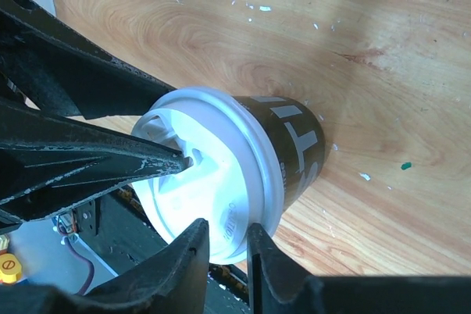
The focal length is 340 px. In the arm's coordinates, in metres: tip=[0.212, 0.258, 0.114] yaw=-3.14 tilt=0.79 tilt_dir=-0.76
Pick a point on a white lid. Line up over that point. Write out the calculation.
White lid: at (226, 190)
Going straight down, the gripper lands at: (230, 224)
Error right in the image ≈ -0.002 m
Error up in the image ≈ 0.016 m
Image right, in the arm's axes = (cos(yaw), sin(yaw)) = (cos(-3.14), sin(-3.14)) = (-1.000, -0.002)
Image up, in the arm's axes = (-sin(yaw), cos(yaw)) = (0.002, -1.000)
Move = error right * image right + error up * image up = -0.002 * (-1.000, -0.002) + 0.016 * (0.002, -1.000) = (0.002, -0.016) m
Goal = tip + move = (0.212, 0.258) + (0.002, -0.016) = (0.214, 0.242) m
Length of the move = sqrt(0.002^2 + (-0.016)^2) = 0.016 m
Lined up before the move (within 0.02 m)? 0.016 < 0.02, so yes
